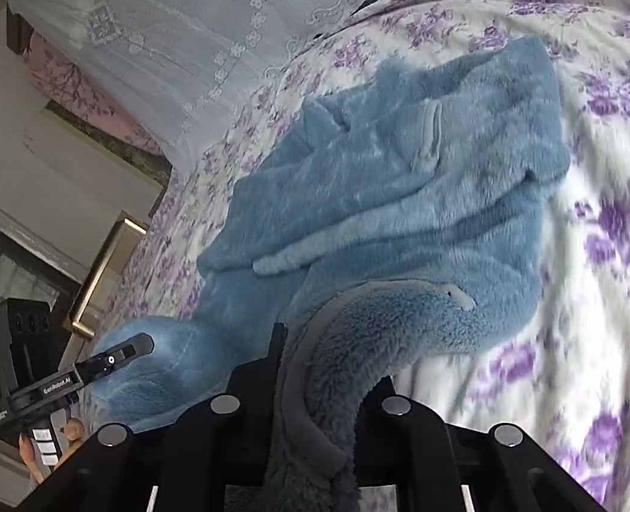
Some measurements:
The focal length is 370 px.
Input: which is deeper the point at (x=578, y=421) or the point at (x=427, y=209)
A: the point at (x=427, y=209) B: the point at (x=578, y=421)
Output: A
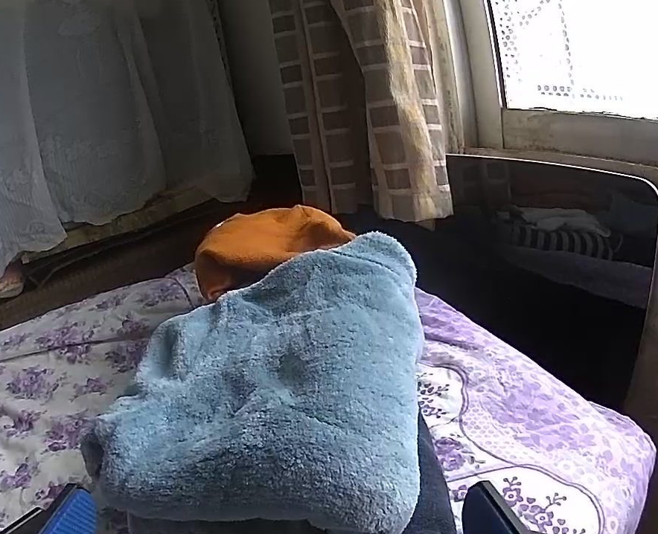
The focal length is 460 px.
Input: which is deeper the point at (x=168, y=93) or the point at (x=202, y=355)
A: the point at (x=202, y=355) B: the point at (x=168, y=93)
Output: B
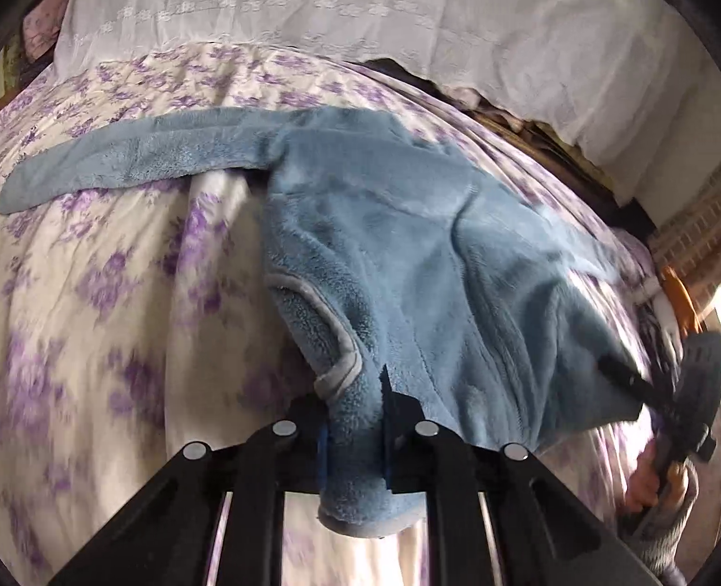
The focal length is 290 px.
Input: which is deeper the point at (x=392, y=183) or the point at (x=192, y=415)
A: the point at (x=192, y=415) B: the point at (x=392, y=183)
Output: B
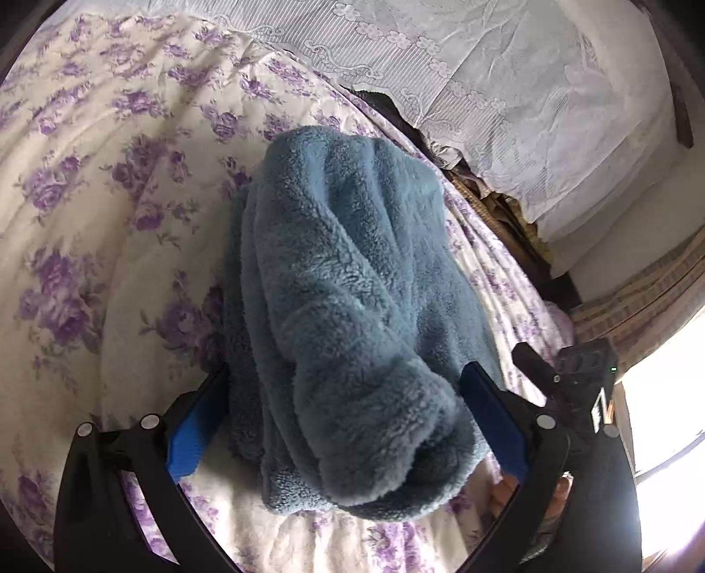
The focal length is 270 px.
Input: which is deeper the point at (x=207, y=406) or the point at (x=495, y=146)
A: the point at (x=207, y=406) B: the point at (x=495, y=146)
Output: B
